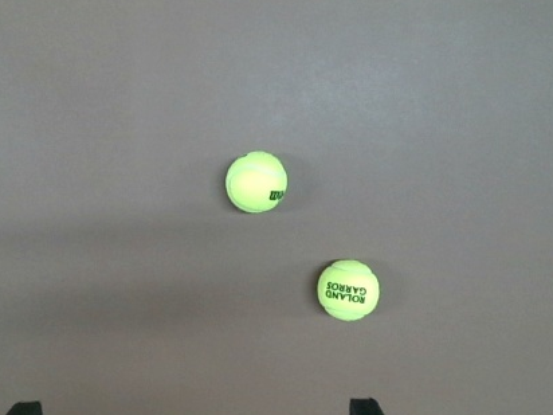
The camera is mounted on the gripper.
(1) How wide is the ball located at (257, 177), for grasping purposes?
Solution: 6.6 cm
